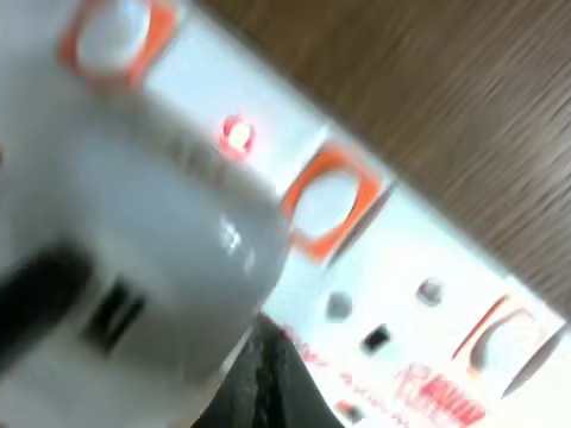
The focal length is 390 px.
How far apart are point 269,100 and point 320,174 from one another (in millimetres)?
18

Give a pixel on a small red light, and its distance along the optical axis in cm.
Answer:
(237, 133), 8.0 cm

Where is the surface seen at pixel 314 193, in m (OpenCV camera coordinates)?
(0.006, -0.004, 0.082)

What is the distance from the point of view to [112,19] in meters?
0.075

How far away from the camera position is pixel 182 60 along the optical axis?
7.6 centimetres

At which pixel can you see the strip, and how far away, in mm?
(455,321), 89 mm

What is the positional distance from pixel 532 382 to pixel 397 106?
7.4cm

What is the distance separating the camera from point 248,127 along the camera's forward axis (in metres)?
0.079

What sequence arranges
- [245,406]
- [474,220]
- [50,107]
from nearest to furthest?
[245,406], [50,107], [474,220]

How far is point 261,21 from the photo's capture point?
3.73 inches

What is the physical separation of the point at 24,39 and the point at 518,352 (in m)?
0.129

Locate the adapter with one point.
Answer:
(123, 239)

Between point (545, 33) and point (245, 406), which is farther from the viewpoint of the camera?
point (545, 33)

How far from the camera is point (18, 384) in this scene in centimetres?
6.4

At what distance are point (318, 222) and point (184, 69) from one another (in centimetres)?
4.2

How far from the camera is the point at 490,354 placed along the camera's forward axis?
0.091 m

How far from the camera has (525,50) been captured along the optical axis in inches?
3.63

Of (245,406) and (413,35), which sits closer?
(245,406)

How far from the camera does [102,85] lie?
7.8 centimetres

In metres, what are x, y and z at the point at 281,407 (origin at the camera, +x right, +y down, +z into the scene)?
(-0.001, 0.030, 0.060)
